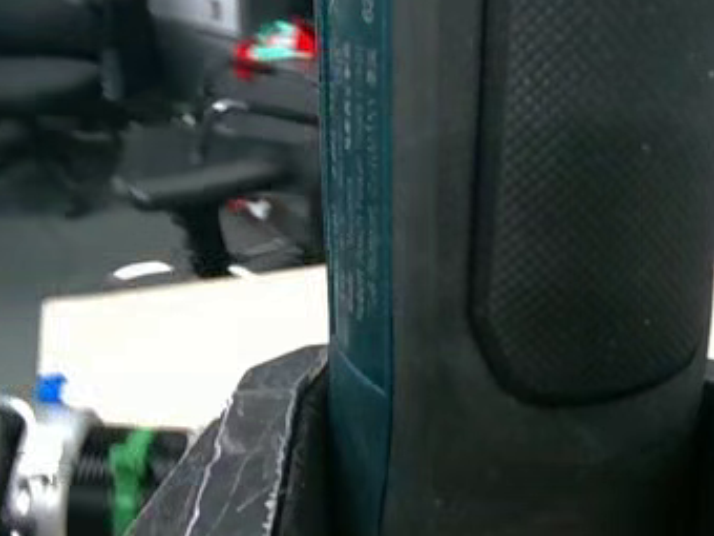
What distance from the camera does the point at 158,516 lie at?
6.5 cm

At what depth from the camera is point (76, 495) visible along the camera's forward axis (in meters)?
0.30

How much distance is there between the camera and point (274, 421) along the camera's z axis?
0.07 meters

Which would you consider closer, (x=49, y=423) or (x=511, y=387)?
(x=511, y=387)

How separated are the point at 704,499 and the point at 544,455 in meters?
0.02

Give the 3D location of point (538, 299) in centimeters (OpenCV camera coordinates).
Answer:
(1.4, 0.2, 6.2)

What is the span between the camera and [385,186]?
0.06 m

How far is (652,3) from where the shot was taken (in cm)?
5.7

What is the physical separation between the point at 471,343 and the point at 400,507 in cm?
1.8

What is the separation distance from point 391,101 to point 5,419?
28.7 centimetres

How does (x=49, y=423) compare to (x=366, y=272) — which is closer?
(x=366, y=272)

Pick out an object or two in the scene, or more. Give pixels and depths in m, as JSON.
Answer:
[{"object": "barrel", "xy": [526, 200], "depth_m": 0.060}]

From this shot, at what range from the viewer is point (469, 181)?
61 mm

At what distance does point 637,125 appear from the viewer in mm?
59

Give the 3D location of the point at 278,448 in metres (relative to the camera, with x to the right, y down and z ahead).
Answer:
(-0.006, 0.015, 0.069)

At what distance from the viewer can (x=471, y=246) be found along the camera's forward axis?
0.06 meters

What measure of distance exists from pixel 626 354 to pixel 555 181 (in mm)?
16
